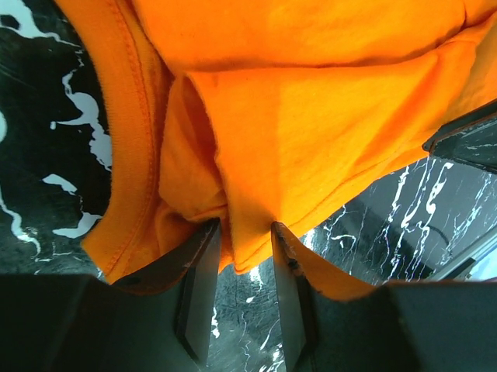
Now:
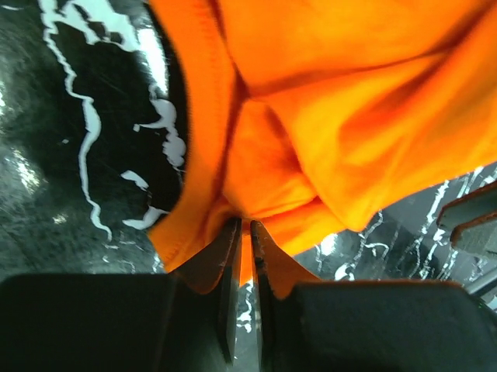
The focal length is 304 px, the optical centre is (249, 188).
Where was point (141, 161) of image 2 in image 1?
[65, 163]
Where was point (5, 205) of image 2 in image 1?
out of view
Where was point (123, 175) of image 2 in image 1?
[45, 180]
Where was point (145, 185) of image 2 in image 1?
[73, 189]
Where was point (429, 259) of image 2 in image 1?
[398, 247]
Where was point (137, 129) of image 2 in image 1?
[53, 127]
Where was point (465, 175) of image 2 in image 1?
[425, 159]
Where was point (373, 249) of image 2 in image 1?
[340, 241]
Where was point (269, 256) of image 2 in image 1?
on the gripper
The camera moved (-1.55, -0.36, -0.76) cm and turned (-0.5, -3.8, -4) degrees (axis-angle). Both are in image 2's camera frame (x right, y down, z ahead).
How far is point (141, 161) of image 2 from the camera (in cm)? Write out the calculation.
In image 1: (65, 163)
Lens distortion: small
Corrected for the turn = (65, 163) rotated by (0.5, 3.8, 4) degrees = (94, 150)
Shift in x = 94 − 141 = -47 px
Pixels from centre = 94 − 249 = -155 px
Depth = (focal length × move right − pixels from centre × move ahead) ÷ shift = (304 × (-1.55) − (-155) × (-0.76)) ÷ (-47) = (-471.2 − 117.8) ÷ (-47) = -589 ÷ (-47) = 12.5 cm
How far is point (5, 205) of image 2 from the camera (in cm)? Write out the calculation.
In image 1: out of view, so can't triangulate
Estimated depth ≈ 10.4 cm
